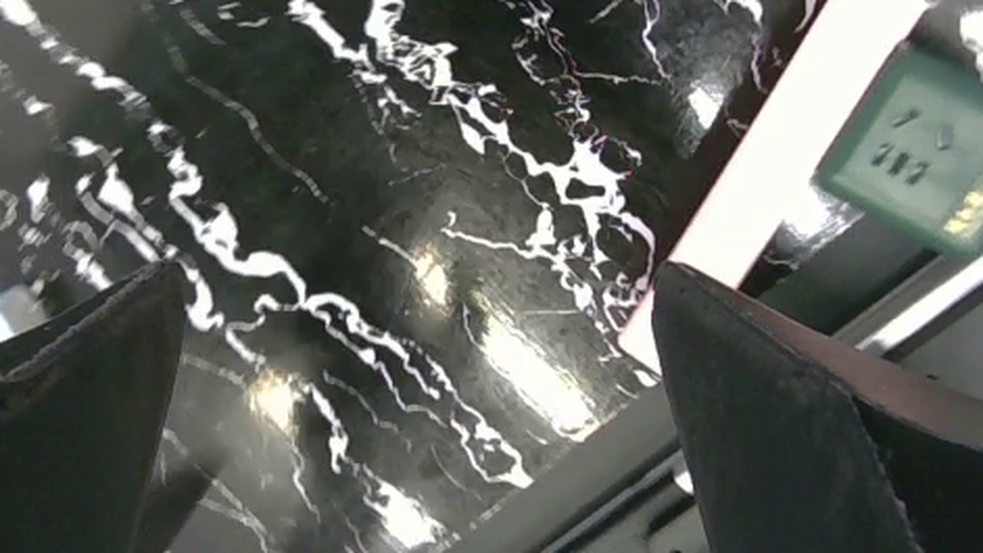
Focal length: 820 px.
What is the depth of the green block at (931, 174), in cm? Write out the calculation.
Physical size ≈ 5.4 cm
Edge pixels: (903, 229), (979, 83)
Size in pixels = √((979 - 903)² + (229 - 83)²) = 165 px
Distance from the camera = focal length × physical size / size in pixels = 820 × 5.4 / 165 = 26.8 cm
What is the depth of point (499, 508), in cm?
41.9
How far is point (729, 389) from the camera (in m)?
0.114
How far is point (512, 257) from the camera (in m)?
0.384
